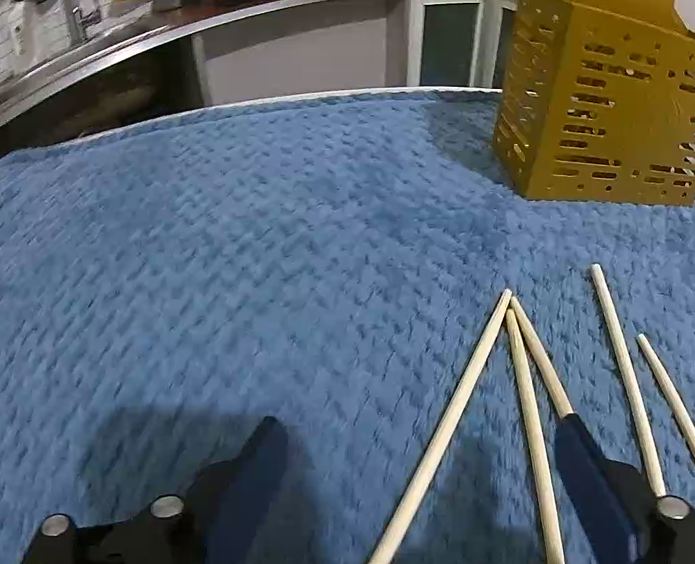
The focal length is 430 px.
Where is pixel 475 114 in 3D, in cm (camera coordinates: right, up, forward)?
(10.4, 14.4, 33.1)

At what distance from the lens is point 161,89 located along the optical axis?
2.856 feet

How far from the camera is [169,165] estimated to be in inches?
11.83

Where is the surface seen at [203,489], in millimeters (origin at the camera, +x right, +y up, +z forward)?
(-31, -42, 77)

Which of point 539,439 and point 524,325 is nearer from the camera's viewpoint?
point 539,439

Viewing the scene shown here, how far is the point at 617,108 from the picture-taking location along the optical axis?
0.197 metres

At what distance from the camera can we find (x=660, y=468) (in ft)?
0.415

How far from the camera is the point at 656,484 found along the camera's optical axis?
119 mm

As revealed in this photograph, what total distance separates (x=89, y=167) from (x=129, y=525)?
34.6 centimetres

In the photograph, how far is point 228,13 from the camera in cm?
75.8

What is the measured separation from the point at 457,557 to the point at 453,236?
0.523 feet

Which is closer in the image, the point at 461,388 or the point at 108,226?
the point at 461,388

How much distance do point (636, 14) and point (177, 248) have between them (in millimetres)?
343

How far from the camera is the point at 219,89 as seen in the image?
0.910 meters

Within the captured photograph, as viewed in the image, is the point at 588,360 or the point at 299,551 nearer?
the point at 299,551

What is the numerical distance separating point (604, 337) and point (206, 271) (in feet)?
0.663

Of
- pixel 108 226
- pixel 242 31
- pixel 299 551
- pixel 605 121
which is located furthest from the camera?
pixel 242 31

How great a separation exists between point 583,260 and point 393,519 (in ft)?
0.552

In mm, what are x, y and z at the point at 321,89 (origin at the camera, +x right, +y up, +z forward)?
(-88, 532, 1103)

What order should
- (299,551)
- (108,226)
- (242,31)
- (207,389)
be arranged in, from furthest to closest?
(242,31)
(108,226)
(207,389)
(299,551)

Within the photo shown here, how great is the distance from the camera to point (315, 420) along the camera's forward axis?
0.520 feet

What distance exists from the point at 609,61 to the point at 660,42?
0.120ft

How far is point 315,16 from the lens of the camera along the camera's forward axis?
3.048 ft
